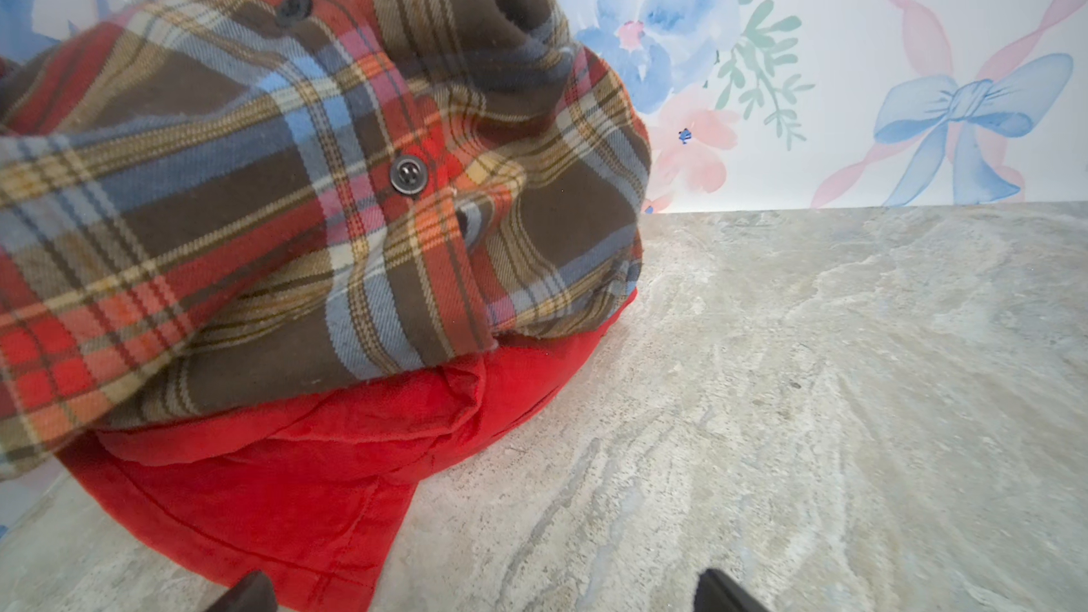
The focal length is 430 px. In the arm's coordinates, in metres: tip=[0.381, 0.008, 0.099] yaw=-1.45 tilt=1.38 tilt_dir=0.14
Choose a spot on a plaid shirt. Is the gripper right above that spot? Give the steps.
Plaid shirt: pixel (211, 215)
Where the gripper would land: below the image
Error right in the image ≈ -0.063 m
Error up in the image ≈ 0.060 m
Image right, in the arm's axes = (cos(yaw), sin(yaw)) = (cos(-1.45), sin(-1.45)) = (0.121, -0.993)
Image up, in the arm's axes = (-sin(yaw), cos(yaw)) = (0.993, 0.121)
Move = error right · image right + error up · image up = -0.063 · (0.121, -0.993) + 0.060 · (0.993, 0.121) = (0.052, 0.070) m
New position = tip + move = (0.381, 0.008) + (0.052, 0.070) = (0.433, 0.078) m
Distance to move = √(0.052² + 0.070²) = 0.087 m
Lined up (within 0.02 m)? 0.087 ≥ 0.02, so no
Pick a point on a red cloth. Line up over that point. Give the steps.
Red cloth: pixel (277, 496)
Where the gripper would land: below the image
Error right in the image ≈ -0.102 m
Error up in the image ≈ 0.078 m
Image right, in the arm's axes = (cos(yaw), sin(yaw)) = (cos(-1.45), sin(-1.45)) = (0.121, -0.993)
Image up, in the arm's axes = (-sin(yaw), cos(yaw)) = (0.993, 0.121)
Move = error right · image right + error up · image up = -0.102 · (0.121, -0.993) + 0.078 · (0.993, 0.121) = (0.065, 0.111) m
New position = tip + move = (0.381, 0.008) + (0.065, 0.111) = (0.446, 0.119) m
Distance to move = √(0.065² + 0.111²) = 0.129 m
Lined up before the move (within 0.02 m)? 0.129 ≥ 0.02, so no
